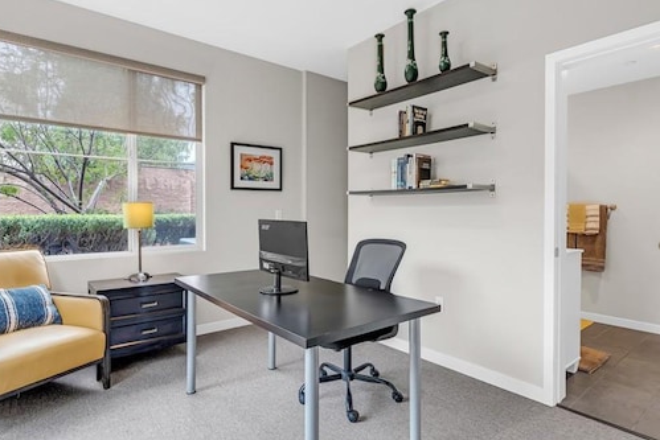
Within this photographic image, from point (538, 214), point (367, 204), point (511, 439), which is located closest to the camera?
point (511, 439)

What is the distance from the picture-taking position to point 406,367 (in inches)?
118

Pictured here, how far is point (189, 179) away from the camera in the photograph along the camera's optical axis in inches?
152

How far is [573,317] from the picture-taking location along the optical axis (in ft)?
9.04

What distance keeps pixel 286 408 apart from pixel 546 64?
2611mm

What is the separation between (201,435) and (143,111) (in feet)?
8.84

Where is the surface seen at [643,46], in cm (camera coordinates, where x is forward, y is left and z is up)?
(208, -169, 93)

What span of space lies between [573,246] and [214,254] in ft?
12.5

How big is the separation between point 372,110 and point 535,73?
145 cm

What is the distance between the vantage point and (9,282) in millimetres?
2730

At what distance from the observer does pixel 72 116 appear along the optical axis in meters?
3.19

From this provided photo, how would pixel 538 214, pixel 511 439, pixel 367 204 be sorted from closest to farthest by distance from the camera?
pixel 511 439
pixel 538 214
pixel 367 204

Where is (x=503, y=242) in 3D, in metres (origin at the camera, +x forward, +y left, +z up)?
(2.64, -1.17, -0.15)

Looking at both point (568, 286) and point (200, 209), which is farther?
point (200, 209)

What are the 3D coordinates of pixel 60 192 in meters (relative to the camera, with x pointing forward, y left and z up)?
(3.22, 2.13, 0.22)

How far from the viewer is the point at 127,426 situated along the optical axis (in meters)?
2.22

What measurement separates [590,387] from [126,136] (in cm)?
405

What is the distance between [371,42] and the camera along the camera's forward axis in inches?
142

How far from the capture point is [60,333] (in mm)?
2494

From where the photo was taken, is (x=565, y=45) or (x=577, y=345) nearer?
(x=565, y=45)

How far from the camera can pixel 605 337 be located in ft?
11.8

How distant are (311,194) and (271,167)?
0.58 metres

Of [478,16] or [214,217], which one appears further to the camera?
[214,217]
